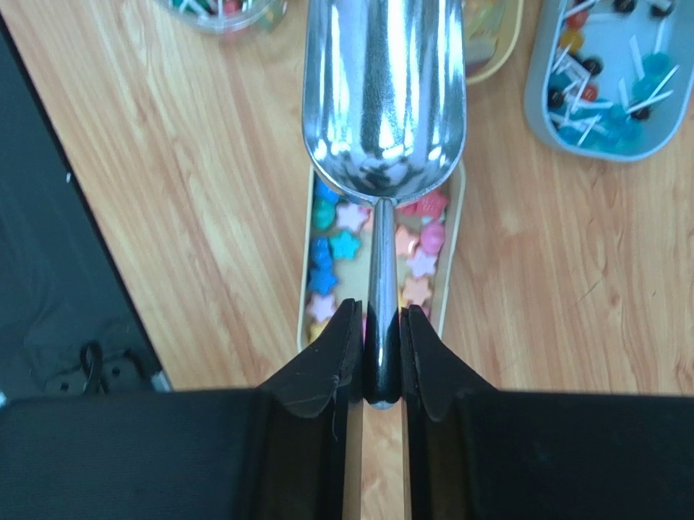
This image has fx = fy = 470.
What distance is the empty metal scoop located at 383,97 from the camera at? Give it in millimetres. Answer: 123 millimeters
Under 500 millimeters from the camera, the surface at 192,200? Reply YES or NO. Answer: YES
What's the depth of the surface at 340,133 in this frame? Give it in millimetres. Answer: 127 millimeters
Please give distance of the empty metal scoop located at 383,97 from the surface at 374,331. Give it in millimetres. Answer: 61 millimeters
What's the z-distance of the surface at 50,379 from the camera? Give it in millimetres. Answer: 374 millimeters
I'd like to know the distance between the surface at 8,432 and the surface at 559,39. Give it in millimetres. Answer: 358 millimeters
Say the depth of the surface at 190,181. Give it in millimetres. Answer: 345 millimeters
I'd like the distance from the camera to the surface at 8,432. Give it in millimetres. Answer: 35 millimeters
